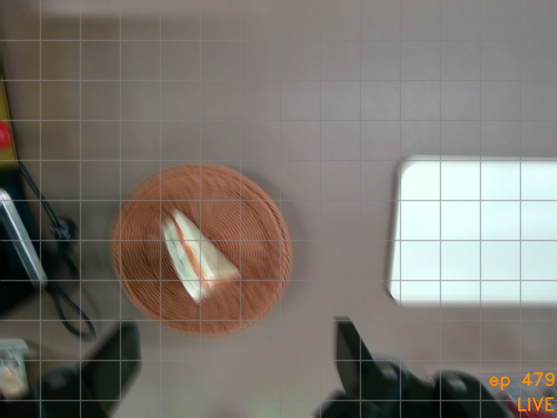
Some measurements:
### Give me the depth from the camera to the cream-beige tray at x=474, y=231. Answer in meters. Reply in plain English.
Estimated at 0.603 m.

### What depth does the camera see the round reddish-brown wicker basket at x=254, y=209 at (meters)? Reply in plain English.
0.574 m.

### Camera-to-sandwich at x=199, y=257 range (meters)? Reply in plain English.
It's 0.504 m away.

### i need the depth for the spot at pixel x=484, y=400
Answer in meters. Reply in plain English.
I'd estimate 0.091 m.

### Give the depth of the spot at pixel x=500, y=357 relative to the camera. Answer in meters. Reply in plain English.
0.659 m from the camera.

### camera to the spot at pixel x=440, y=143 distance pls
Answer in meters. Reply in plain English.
It's 0.571 m away.

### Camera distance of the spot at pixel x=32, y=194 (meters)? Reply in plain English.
Close to 0.579 m.

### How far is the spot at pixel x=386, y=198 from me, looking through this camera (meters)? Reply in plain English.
The depth is 0.590 m.

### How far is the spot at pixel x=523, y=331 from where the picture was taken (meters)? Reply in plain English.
Around 0.648 m.

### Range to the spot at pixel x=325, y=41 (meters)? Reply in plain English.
The depth is 0.537 m.

